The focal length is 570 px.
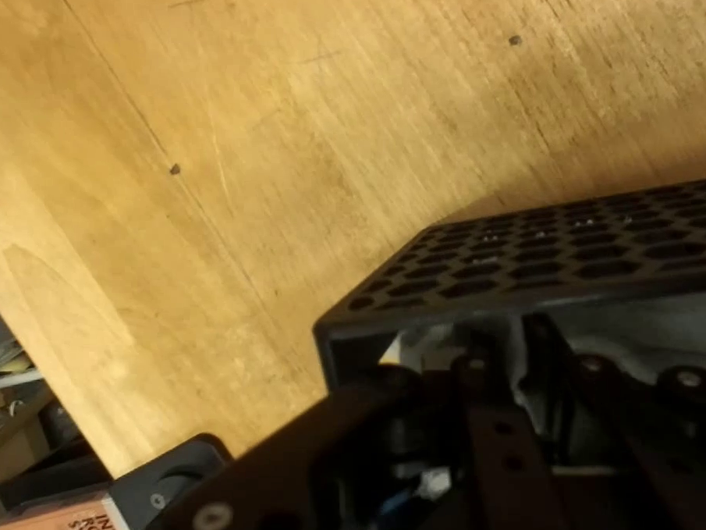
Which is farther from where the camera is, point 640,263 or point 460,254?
point 460,254

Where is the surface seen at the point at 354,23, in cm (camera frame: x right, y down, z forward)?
(0.1, -10.4, 24.6)

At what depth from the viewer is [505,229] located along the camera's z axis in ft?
0.66

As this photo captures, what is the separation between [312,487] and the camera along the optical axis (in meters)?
0.09

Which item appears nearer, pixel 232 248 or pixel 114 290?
pixel 232 248

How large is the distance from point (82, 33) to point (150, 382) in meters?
0.18

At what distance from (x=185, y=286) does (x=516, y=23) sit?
203 mm

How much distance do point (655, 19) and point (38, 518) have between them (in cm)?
102.3

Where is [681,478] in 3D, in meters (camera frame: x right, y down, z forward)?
(0.049, 0.032, 0.081)

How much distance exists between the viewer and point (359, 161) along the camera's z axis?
260 mm

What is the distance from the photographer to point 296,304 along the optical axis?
0.29 m

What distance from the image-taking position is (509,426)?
9.6cm

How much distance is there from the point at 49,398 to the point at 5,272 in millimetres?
1379

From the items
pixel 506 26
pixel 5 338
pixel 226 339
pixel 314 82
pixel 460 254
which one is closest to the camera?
pixel 460 254

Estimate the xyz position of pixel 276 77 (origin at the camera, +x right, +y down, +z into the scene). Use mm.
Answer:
(-34, -85, 263)

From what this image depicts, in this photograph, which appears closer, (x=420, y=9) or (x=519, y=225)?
(x=519, y=225)

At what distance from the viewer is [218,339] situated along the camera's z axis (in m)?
0.31

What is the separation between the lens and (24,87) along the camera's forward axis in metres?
0.31

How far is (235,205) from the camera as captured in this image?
285 mm

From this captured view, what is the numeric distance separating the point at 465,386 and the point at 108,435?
0.29m

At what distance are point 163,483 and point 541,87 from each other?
0.28 metres

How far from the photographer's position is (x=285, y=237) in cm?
28.1

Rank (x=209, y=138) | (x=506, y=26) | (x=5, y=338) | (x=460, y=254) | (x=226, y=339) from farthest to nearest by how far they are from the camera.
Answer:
(x=5, y=338), (x=226, y=339), (x=209, y=138), (x=506, y=26), (x=460, y=254)
